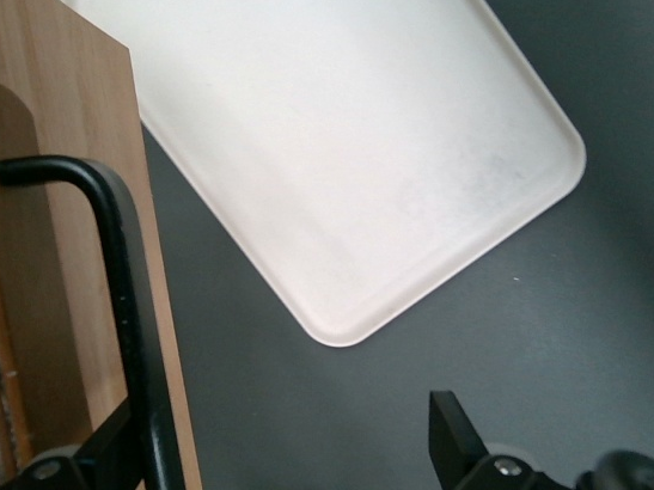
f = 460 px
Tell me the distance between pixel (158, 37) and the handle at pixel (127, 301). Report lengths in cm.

32.3 cm

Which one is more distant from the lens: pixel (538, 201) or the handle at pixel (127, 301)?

pixel (538, 201)

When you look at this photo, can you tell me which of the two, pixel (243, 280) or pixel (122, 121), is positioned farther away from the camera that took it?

pixel (243, 280)

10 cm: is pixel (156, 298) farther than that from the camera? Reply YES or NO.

YES

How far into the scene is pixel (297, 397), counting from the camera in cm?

41.1 cm

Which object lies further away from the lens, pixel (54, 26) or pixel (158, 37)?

pixel (158, 37)

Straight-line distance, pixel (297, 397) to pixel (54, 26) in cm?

33.6 cm

